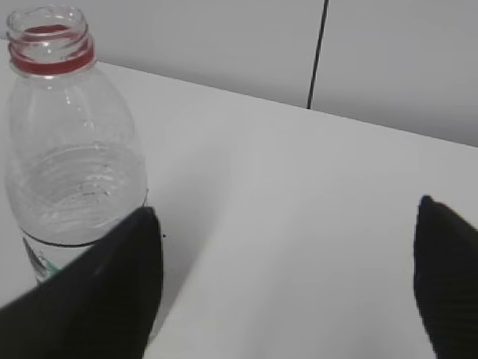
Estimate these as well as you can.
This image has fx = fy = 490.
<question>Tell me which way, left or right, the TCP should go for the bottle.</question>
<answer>left</answer>
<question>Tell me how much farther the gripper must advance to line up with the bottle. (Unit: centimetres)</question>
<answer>9.4</answer>
